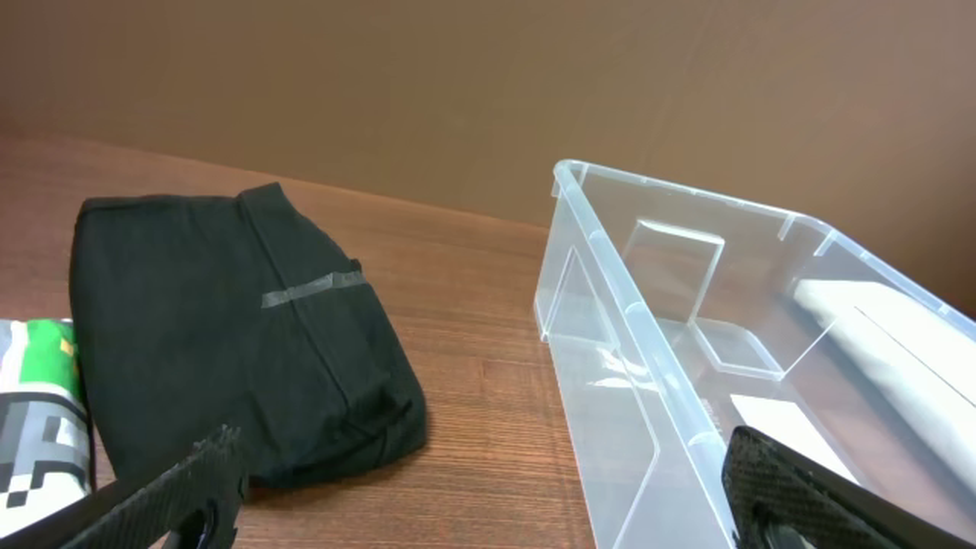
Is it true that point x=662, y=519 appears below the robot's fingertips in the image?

yes

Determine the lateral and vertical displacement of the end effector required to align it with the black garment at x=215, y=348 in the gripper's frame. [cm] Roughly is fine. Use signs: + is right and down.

(-15, 9)

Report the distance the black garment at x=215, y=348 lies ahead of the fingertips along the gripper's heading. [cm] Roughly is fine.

16

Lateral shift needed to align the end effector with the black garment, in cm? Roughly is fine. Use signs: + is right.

-15

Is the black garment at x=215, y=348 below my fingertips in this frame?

no

